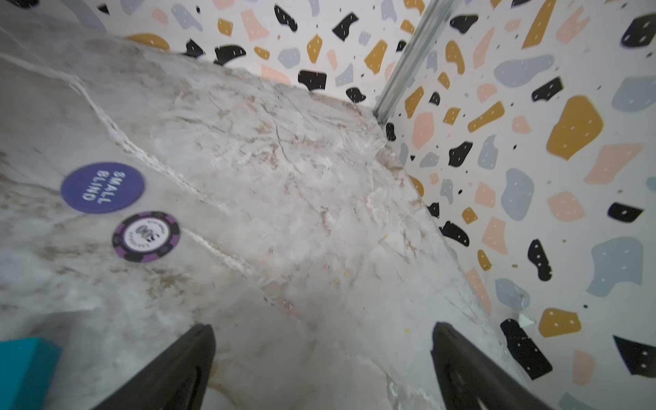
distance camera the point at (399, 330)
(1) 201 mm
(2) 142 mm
1
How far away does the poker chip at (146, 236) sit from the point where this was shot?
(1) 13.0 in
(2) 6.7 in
2
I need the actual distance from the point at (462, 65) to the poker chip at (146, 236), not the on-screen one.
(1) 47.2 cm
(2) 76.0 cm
1
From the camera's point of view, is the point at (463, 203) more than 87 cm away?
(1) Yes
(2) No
2
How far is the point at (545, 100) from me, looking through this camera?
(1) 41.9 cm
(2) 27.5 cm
2
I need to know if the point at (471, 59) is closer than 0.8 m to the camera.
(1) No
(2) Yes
2
